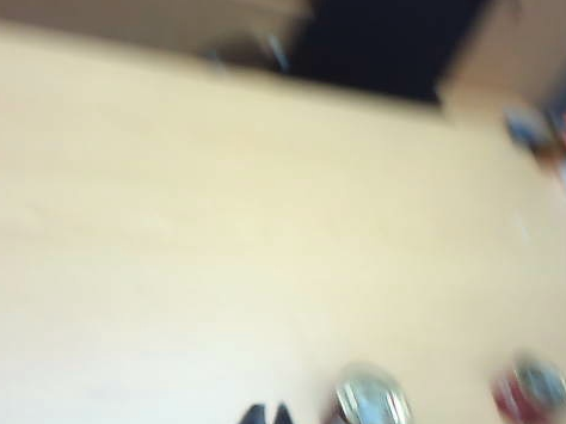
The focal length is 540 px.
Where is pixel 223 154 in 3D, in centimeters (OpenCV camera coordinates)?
(-7.0, -6.9, 65.4)

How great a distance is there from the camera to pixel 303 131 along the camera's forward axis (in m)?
0.782

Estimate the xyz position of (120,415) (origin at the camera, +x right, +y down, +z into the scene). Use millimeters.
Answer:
(-102, 128, 352)

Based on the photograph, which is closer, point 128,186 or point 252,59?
point 128,186

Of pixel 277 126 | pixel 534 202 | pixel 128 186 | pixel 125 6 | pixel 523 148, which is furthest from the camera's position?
pixel 125 6

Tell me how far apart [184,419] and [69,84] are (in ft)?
1.511

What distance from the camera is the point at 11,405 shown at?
0.336 m

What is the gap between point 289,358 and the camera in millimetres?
430

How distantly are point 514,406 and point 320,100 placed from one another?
0.587m

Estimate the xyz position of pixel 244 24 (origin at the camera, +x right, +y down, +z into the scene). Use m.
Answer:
(-0.104, -0.505, 1.472)

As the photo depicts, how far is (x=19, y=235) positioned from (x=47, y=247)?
24mm

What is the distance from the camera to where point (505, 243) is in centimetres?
70.9

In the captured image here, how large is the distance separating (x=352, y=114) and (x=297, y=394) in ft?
1.943

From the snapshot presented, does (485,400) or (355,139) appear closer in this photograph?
(485,400)

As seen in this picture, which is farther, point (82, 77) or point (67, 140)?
point (82, 77)

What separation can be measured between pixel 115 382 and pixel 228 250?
17.5cm

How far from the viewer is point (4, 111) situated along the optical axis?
57.7 centimetres

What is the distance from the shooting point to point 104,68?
0.729 m

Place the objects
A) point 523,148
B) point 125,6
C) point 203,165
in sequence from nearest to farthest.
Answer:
point 203,165 → point 523,148 → point 125,6

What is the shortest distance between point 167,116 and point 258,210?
0.193 metres

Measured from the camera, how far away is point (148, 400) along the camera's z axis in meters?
0.365

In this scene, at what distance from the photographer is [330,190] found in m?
0.670

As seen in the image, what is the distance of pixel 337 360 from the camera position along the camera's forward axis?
445 millimetres
